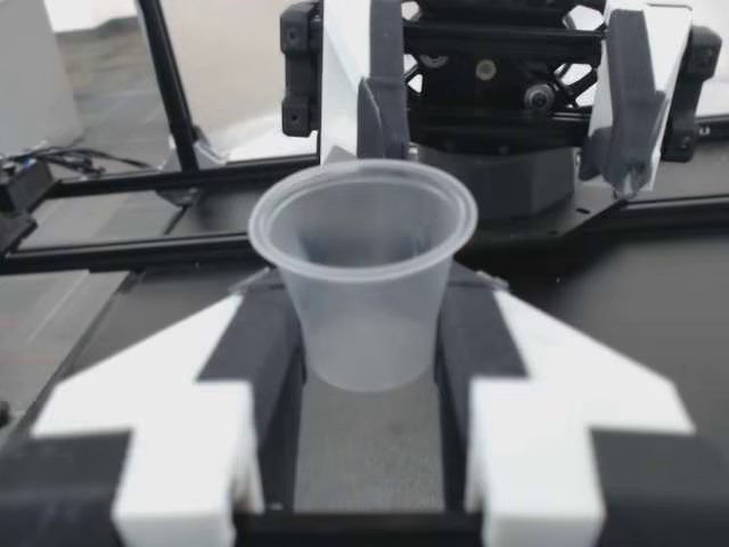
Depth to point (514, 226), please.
Roughly 21.7 in.
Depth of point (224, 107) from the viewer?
Roughly 33.5 in.
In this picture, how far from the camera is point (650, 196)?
Roughly 25.0 in.
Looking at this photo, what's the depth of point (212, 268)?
Roughly 24.3 in.
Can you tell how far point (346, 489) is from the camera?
Roughly 14.9 in.
